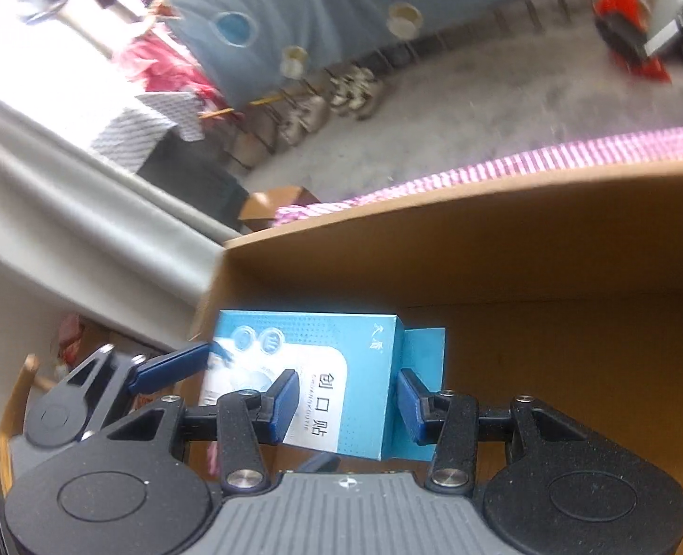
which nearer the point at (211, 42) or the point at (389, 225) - the point at (389, 225)
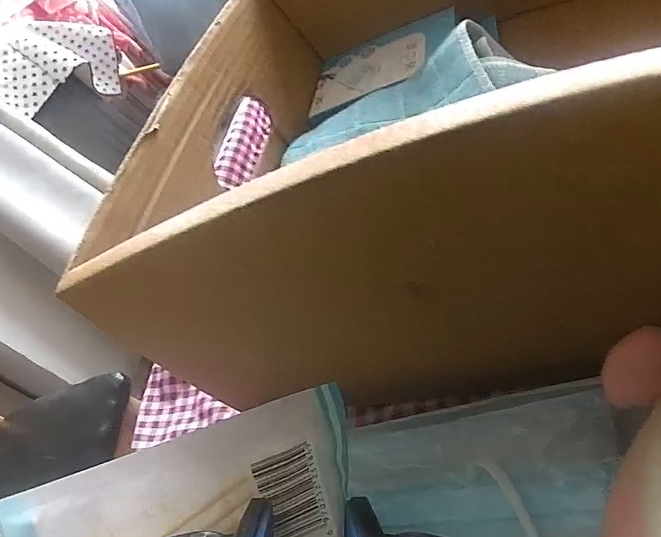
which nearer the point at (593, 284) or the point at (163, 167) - the point at (593, 284)
